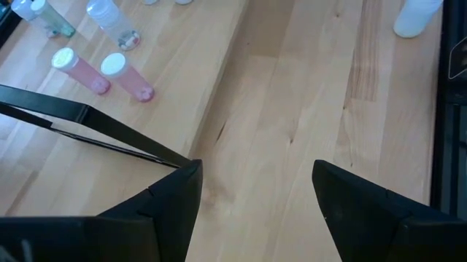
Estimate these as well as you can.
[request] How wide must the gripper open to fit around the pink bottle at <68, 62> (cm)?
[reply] 2.2 cm wide.
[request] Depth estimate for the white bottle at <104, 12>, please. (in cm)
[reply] Close to 27.1 cm.
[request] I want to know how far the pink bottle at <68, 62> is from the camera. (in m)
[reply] 0.248 m or so.
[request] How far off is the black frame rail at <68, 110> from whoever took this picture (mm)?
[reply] Its depth is about 128 mm.
